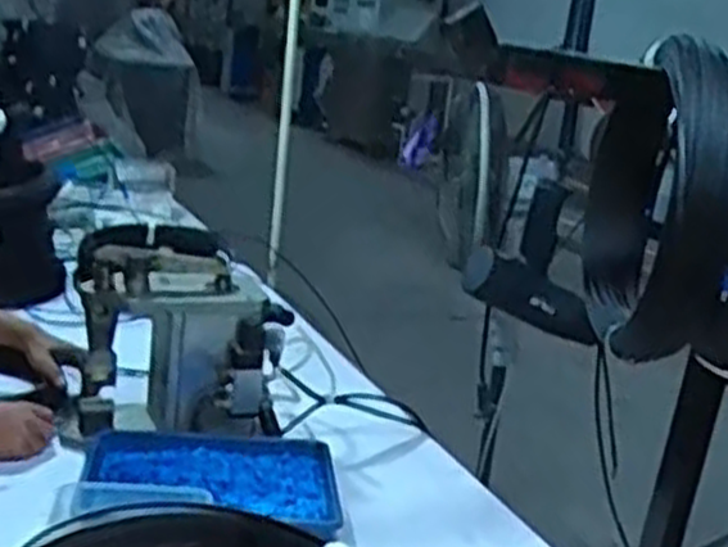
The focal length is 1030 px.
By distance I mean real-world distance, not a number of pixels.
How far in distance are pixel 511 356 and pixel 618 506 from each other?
2.743 feet

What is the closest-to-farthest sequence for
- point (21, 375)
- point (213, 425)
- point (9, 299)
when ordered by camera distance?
point (213, 425)
point (21, 375)
point (9, 299)

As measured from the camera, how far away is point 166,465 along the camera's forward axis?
1.374 m

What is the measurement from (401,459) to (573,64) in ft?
2.600

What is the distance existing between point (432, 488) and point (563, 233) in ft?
1.318

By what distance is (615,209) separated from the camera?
114.3 centimetres

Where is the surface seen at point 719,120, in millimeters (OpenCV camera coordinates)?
(309, -133, 888)

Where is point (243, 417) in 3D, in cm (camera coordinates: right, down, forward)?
(-17.5, 21.0, 149.0)

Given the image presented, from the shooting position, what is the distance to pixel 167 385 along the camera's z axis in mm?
1502

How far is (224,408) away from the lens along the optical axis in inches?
58.28

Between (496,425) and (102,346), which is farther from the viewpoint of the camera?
(496,425)

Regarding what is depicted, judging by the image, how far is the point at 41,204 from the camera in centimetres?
224.9

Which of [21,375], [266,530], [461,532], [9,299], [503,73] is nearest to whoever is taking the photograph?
[266,530]

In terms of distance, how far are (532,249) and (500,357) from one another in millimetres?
1146

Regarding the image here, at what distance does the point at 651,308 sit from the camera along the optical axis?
37.09 inches

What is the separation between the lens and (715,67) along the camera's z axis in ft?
2.971

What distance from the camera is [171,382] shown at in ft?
4.919

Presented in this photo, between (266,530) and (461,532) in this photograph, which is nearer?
(266,530)

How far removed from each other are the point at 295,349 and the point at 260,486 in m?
0.242

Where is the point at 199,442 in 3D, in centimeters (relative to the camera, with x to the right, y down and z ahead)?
(-22.8, 23.4, 142.5)

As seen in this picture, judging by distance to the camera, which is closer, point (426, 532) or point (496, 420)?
point (426, 532)

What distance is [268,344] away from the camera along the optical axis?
57.78 inches

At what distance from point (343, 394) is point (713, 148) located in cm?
79.1
